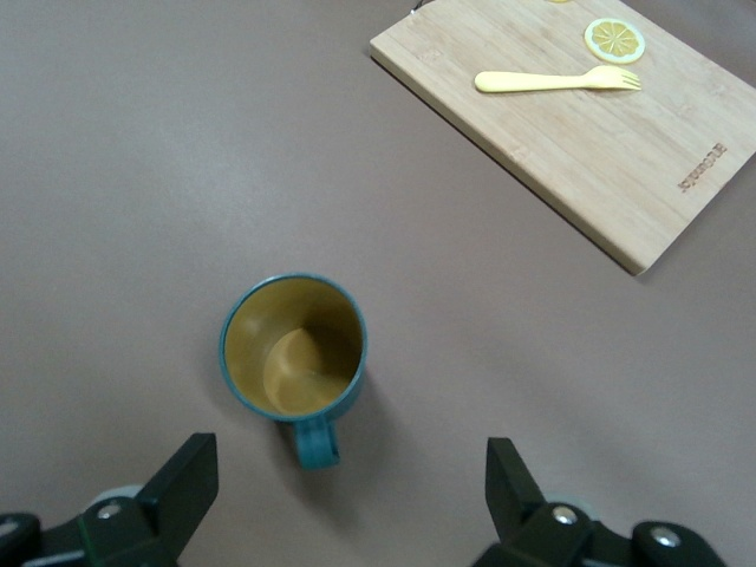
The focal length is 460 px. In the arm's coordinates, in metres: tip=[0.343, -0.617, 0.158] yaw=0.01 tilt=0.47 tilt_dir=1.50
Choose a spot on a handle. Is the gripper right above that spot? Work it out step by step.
Handle: pixel (315, 434)
Where the gripper would land: (359, 465)
Offset right in the image ≈ -0.022 m
Offset up in the image ≈ 0.015 m
Image right, in the arm's axes = (cos(yaw), sin(yaw)) = (cos(0.01), sin(0.01)) = (1.000, 0.010)
Image up, in the arm's axes = (-sin(yaw), cos(yaw)) = (-0.010, 1.000)
Move = offset right * image right + offset up * image up = -0.022 * (1.000, 0.010) + 0.015 * (-0.010, 1.000) = (-0.022, 0.015) m
Goal = tip + move = (0.343, -0.617) + (-0.022, 0.015) = (0.321, -0.602) m
Length of the move = sqrt((-0.022)^2 + 0.015^2) = 0.027 m
Lined up (within 0.02 m)? 0.027 >= 0.02, so no
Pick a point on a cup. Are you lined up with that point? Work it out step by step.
Cup: pixel (295, 333)
Where the gripper would land: (359, 465)
Offset right in the image ≈ -0.049 m
Offset up in the image ≈ 0.094 m
Image right, in the arm's axes = (cos(yaw), sin(yaw)) = (cos(0.01), sin(0.01)) = (1.000, 0.010)
Image up, in the arm's axes = (-sin(yaw), cos(yaw)) = (-0.010, 1.000)
Move = offset right * image right + offset up * image up = -0.049 * (1.000, 0.010) + 0.094 * (-0.010, 1.000) = (-0.050, 0.094) m
Goal = tip + move = (0.343, -0.617) + (-0.050, 0.094) = (0.293, -0.523) m
Length of the move = sqrt((-0.050)^2 + 0.094^2) = 0.106 m
Lined up (within 0.02 m)? 0.106 >= 0.02, so no
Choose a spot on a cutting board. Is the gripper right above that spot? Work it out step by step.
Cutting board: pixel (629, 164)
Where the gripper would land: (359, 465)
Offset right in the image ≈ 0.235 m
Offset up in the image ≈ 0.242 m
Image right, in the arm's axes = (cos(yaw), sin(yaw)) = (cos(0.01), sin(0.01)) = (1.000, 0.010)
Image up, in the arm's axes = (-sin(yaw), cos(yaw)) = (-0.010, 1.000)
Move = offset right * image right + offset up * image up = 0.235 * (1.000, 0.010) + 0.242 * (-0.010, 1.000) = (0.233, 0.244) m
Goal = tip + move = (0.343, -0.617) + (0.233, 0.244) = (0.576, -0.373) m
Length of the move = sqrt(0.233^2 + 0.244^2) = 0.337 m
Lined up (within 0.02 m)? 0.337 >= 0.02, so no
